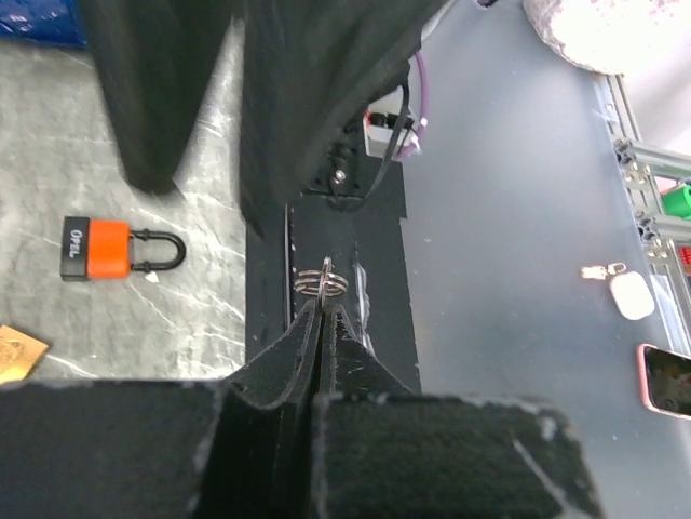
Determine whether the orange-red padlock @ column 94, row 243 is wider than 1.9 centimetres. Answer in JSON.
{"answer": true}

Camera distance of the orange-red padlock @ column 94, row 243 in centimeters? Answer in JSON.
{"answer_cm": 30}

